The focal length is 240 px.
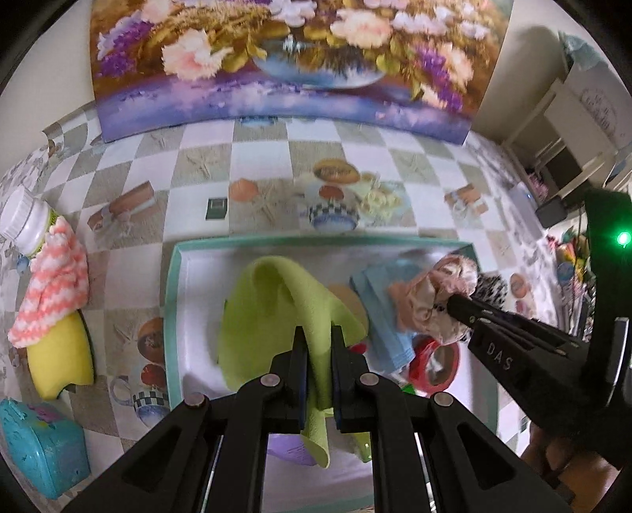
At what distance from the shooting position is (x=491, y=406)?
0.181m

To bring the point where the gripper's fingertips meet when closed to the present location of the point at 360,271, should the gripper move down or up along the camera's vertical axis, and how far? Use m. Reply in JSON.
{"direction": "up", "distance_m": 0.035}

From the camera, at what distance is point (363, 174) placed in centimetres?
26.3

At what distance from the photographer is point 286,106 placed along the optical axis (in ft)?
0.862

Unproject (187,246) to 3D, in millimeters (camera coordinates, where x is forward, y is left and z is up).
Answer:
(171, 101, 19)

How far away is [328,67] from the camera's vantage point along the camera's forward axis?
0.733 feet

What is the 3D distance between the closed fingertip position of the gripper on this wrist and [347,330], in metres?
0.018

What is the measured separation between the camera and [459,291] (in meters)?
0.170

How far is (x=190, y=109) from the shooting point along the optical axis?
0.231 m

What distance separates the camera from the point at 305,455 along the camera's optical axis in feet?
0.443

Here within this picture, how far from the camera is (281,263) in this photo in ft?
0.437

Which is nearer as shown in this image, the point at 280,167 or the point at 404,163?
the point at 280,167

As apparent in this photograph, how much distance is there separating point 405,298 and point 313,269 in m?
0.081

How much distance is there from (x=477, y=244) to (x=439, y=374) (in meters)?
0.184

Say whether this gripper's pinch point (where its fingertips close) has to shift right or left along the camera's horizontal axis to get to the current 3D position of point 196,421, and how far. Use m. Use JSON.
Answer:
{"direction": "left", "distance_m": 0.034}

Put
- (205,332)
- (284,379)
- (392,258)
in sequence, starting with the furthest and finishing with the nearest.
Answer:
(392,258) > (205,332) > (284,379)

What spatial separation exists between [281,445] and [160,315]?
0.143 metres

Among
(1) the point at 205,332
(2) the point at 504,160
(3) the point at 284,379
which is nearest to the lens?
(3) the point at 284,379

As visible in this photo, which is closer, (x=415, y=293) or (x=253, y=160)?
(x=415, y=293)

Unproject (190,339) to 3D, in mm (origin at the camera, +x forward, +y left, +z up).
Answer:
(172, 100, -56)

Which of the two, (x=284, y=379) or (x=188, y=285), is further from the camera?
(x=188, y=285)

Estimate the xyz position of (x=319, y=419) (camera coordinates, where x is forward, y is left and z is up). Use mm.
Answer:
(91, -2, -64)

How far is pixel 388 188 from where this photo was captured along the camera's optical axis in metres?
0.263

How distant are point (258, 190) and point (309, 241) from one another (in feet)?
0.273

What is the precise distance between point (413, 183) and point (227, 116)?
0.844 feet

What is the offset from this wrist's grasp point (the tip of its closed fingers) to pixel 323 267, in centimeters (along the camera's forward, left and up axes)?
(8.2, -0.8, 3.8)
